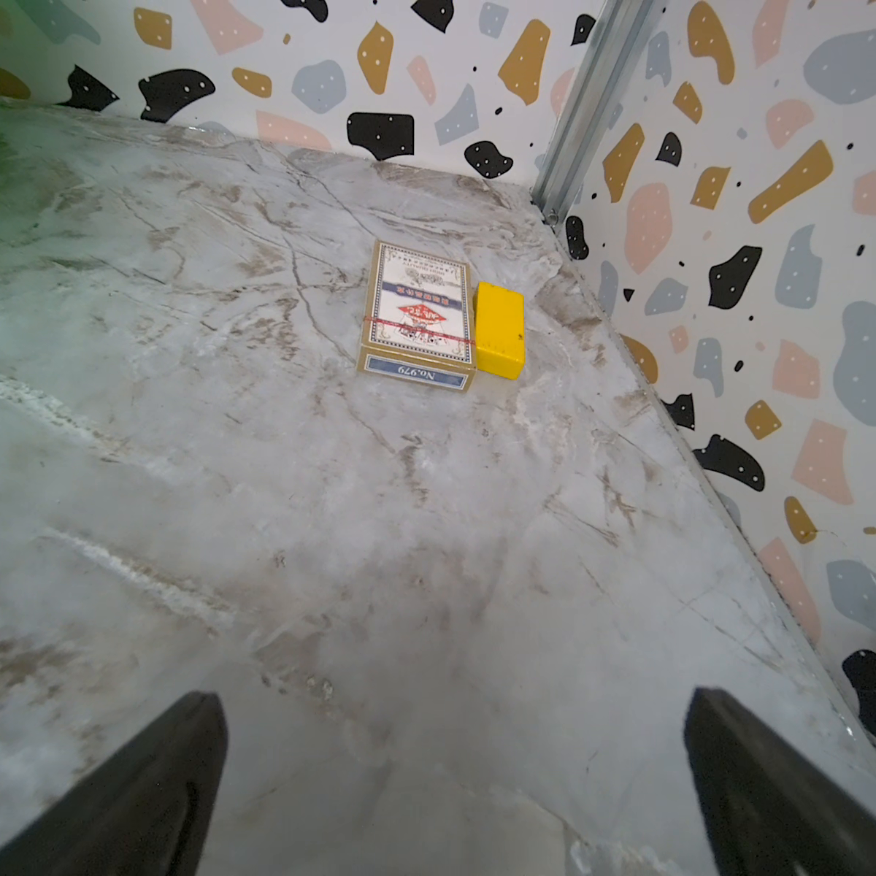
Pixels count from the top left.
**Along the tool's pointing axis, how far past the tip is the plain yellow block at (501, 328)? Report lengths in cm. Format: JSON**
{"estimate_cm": 21.7}

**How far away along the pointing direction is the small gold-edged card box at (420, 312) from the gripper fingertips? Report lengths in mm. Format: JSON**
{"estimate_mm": 199}

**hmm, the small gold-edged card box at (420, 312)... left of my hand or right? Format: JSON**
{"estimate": "left"}

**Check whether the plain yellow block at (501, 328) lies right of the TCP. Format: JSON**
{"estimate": true}

